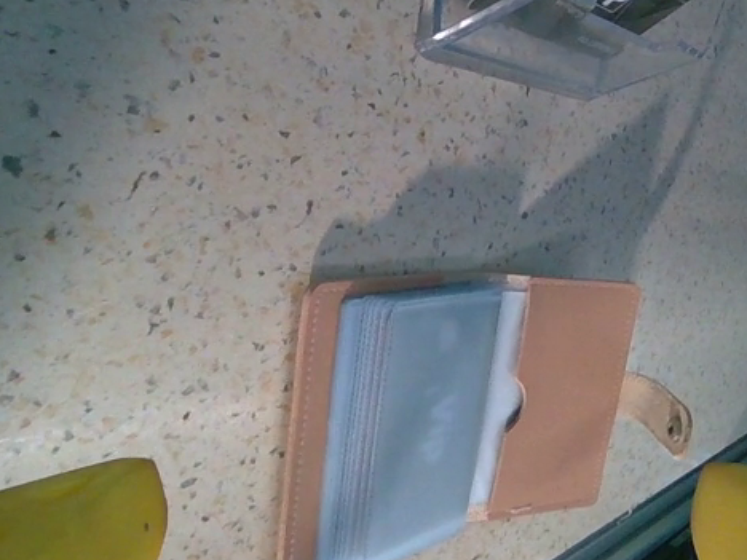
Is the card holder at column 562, row 396 on the left or right of the gripper as seen in the photo?

right

Quick check: fingertips to the card holder at column 562, row 396, along the approach axis, how far?

about 14.1 centimetres

